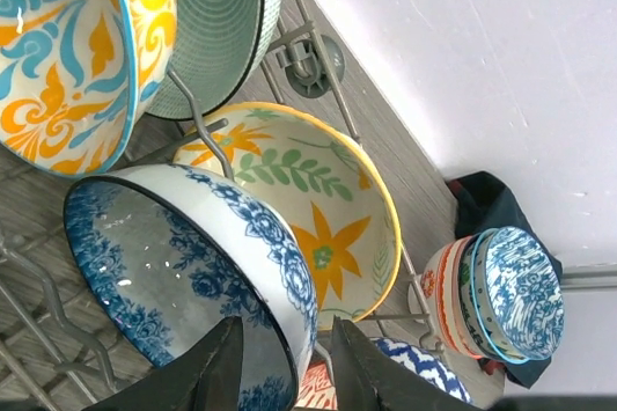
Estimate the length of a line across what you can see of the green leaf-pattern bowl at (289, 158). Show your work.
Real size ≈ 10.1 cm
Edge pixels: (266, 103), (379, 303)
Size in the image = sqrt((379 - 266)^2 + (303 - 103)^2) = 230 px
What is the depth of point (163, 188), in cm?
14.0
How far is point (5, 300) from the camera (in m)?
0.19
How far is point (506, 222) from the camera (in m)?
0.52
